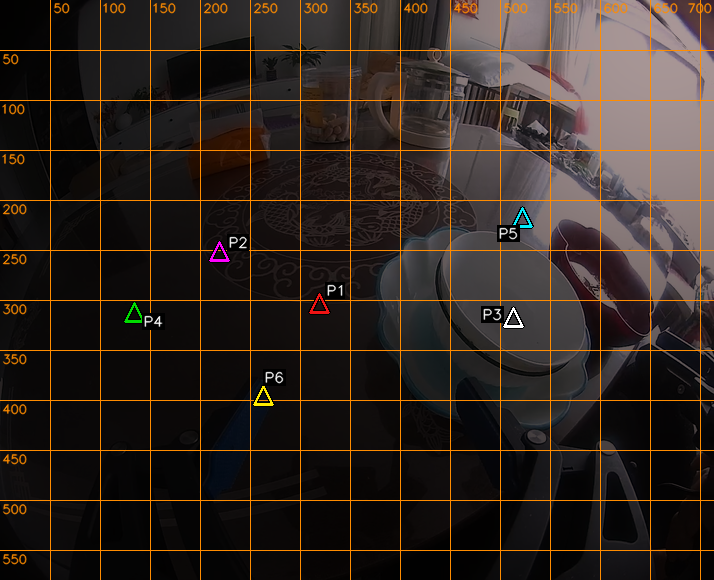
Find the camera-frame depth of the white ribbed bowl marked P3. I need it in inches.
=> 7.0in.
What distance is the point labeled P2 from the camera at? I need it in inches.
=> 10.6in.
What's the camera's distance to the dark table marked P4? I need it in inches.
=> 8.4in.
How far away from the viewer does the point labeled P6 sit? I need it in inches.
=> 4.4in.
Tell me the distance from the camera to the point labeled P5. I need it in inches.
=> 13.9in.
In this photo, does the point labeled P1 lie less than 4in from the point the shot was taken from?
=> No.
